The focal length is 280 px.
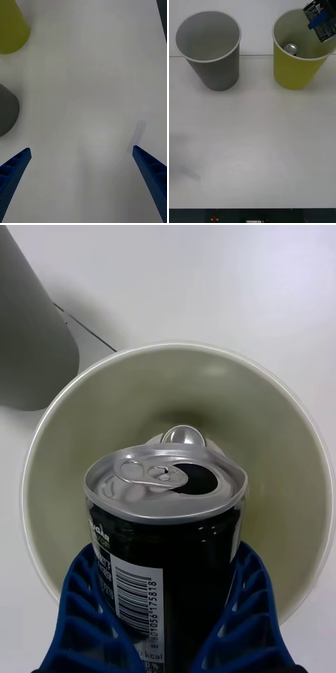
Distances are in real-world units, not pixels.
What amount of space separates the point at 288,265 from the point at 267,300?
0.247 ft

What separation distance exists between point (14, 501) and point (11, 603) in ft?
0.492

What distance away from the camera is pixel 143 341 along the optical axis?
0.438m

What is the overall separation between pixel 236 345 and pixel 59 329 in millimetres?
263

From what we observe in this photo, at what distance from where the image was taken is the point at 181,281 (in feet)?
1.457

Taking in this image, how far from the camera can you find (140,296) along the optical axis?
1.457ft

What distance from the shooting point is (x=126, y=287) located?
447 mm

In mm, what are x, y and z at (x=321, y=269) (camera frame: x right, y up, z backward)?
(260, 302, -451)

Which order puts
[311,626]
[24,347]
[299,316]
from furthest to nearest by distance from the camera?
[299,316] > [311,626] > [24,347]

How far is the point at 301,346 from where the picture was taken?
43.4cm

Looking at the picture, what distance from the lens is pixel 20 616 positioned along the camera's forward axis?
0.401m

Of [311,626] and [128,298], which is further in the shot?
[128,298]

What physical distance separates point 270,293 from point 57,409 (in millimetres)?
414

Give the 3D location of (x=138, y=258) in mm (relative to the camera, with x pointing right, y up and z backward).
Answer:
(-45, 320, -451)

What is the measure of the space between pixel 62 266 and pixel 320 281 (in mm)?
430

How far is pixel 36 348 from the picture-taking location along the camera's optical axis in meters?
0.300

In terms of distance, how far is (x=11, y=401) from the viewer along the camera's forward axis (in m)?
0.356

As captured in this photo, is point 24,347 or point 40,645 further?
point 40,645

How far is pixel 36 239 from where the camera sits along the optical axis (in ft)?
1.524

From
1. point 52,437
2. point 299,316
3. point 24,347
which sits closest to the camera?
point 52,437

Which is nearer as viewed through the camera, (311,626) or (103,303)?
(311,626)

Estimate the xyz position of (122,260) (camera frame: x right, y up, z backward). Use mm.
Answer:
(-71, 318, -452)

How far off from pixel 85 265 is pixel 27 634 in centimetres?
58.5
